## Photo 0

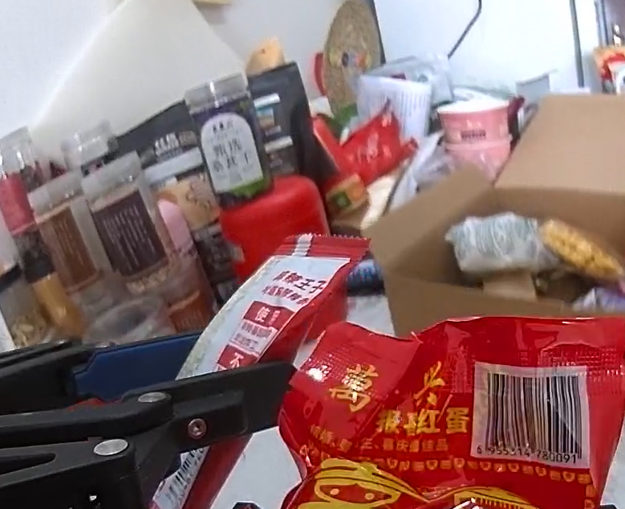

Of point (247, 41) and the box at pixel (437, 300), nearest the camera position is the box at pixel (437, 300).
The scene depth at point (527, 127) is 61.0cm.
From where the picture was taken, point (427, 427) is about 10.3cm away.
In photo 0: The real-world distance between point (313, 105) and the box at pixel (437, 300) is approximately 62.5cm.
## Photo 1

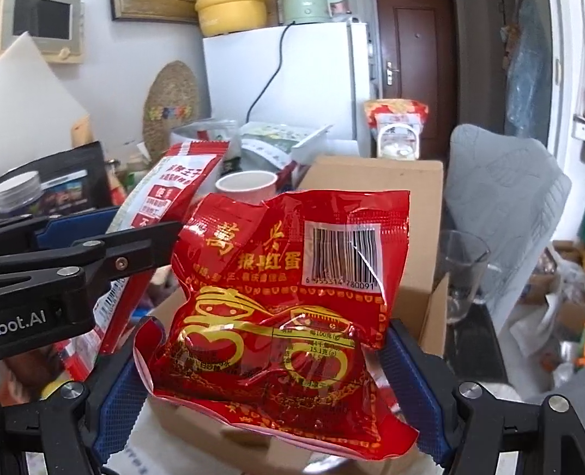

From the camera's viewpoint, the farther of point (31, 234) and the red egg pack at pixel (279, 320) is point (31, 234).
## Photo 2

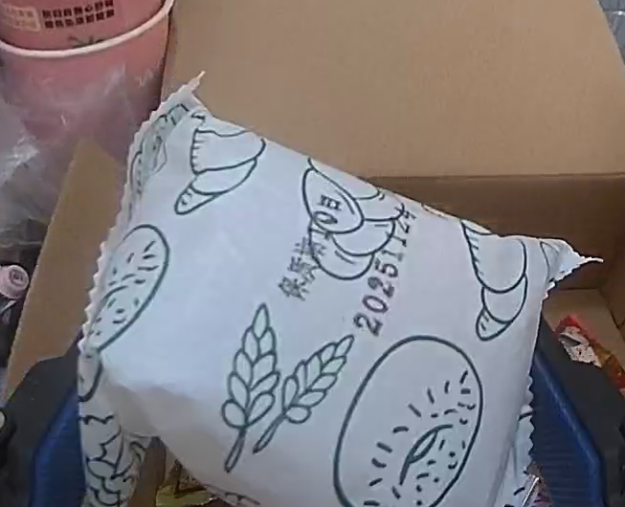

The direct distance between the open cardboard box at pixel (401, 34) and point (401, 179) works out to 7.6cm.
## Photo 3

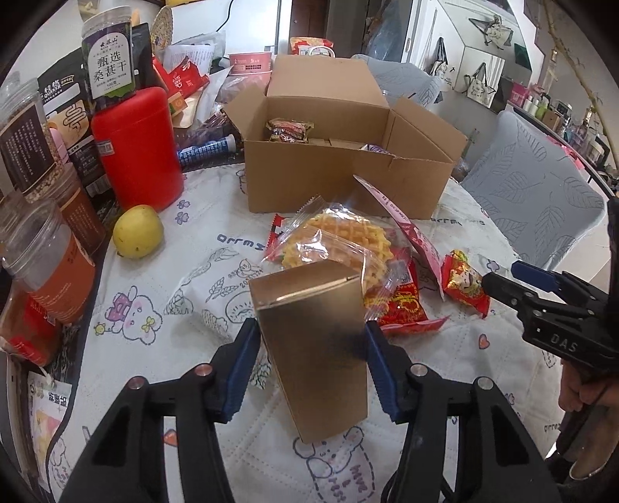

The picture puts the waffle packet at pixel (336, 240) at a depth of 18.5cm.
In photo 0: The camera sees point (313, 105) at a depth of 87.6cm.
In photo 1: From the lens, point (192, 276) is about 11.7cm away.
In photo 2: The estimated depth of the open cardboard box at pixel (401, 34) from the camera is 25.6cm.
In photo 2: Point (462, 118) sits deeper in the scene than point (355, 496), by 17.2cm.
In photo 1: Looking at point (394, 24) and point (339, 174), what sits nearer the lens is point (339, 174).
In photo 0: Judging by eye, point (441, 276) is 44.8cm from the camera.
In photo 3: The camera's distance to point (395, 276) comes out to 18.0cm.
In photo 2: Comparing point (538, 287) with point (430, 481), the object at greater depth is point (538, 287).
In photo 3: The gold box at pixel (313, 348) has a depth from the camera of 9.0cm.
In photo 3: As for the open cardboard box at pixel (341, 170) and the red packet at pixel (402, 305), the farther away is the open cardboard box.
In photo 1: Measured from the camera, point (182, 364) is 8.8cm away.
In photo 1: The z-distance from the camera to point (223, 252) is 11.9cm.
